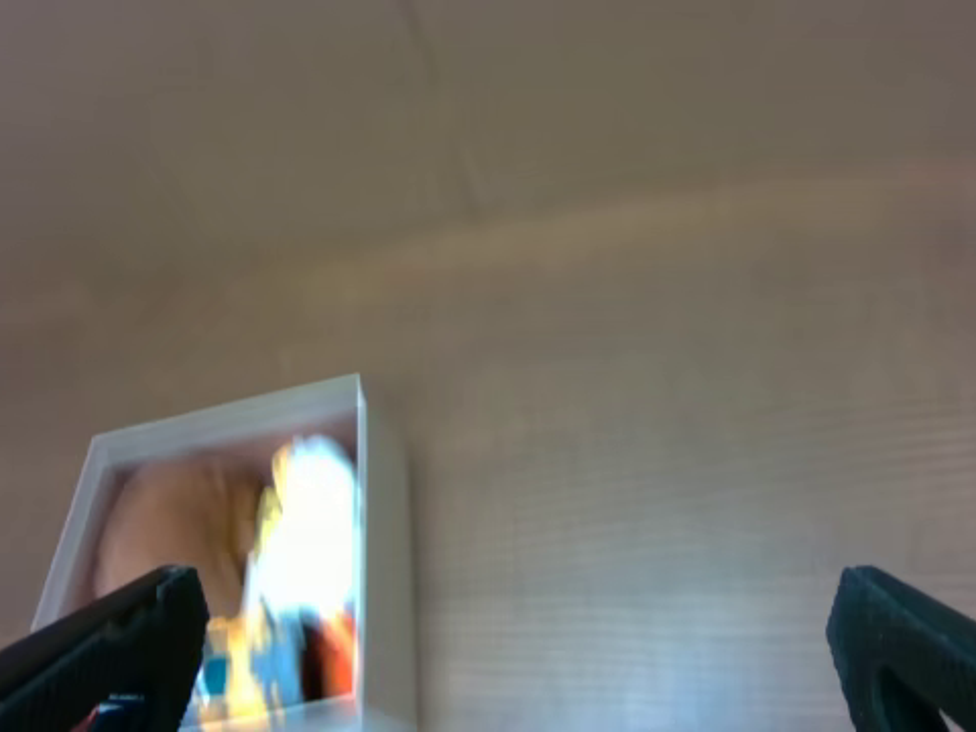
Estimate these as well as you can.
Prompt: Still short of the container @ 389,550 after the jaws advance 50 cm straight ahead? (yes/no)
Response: No.

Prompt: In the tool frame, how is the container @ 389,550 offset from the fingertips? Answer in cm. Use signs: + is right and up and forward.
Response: (-7.3, -19.3, 23.9)

